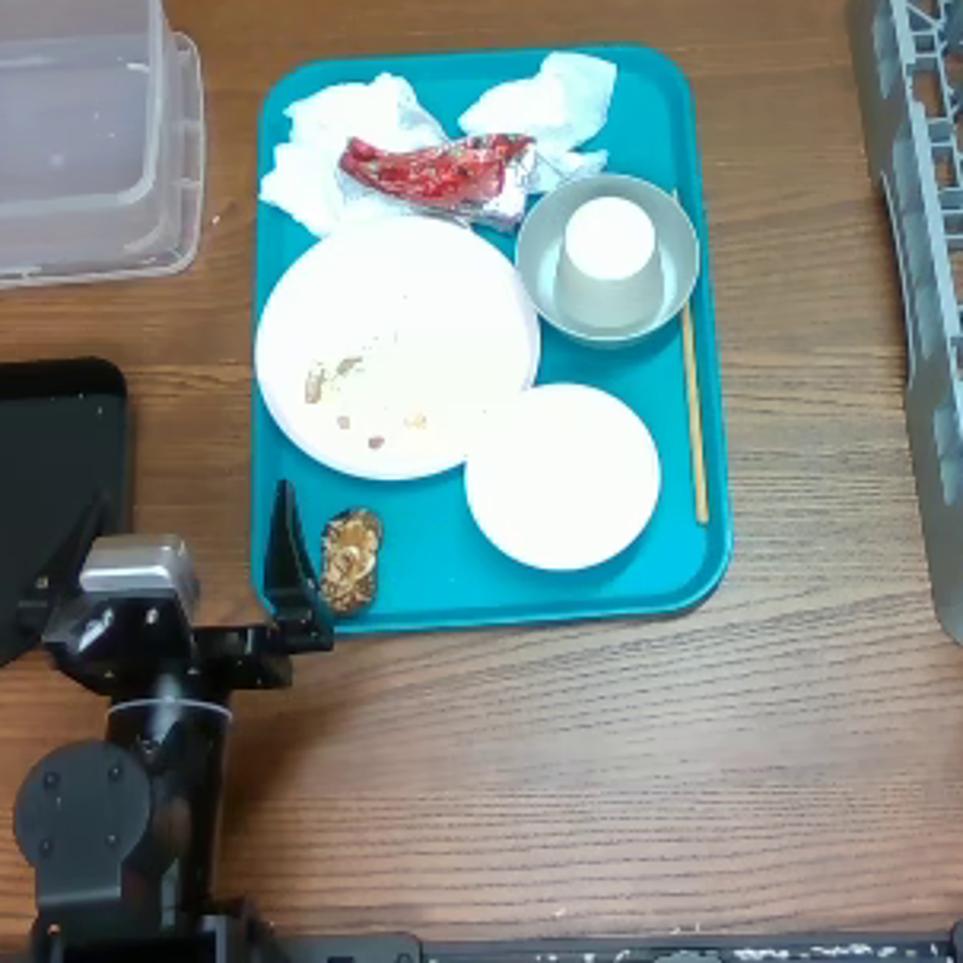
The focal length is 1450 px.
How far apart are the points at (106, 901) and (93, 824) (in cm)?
3.1
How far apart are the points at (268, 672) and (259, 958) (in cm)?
13.4
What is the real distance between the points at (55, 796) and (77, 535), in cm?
17.3
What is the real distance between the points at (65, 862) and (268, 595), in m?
0.156
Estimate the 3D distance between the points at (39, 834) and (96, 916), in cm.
4.1
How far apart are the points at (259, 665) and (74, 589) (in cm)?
11.9
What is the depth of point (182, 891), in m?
0.651
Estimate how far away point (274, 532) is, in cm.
71.7
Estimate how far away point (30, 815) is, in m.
0.586
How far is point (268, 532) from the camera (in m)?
0.717
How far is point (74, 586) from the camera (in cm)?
74.9
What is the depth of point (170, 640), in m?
0.690
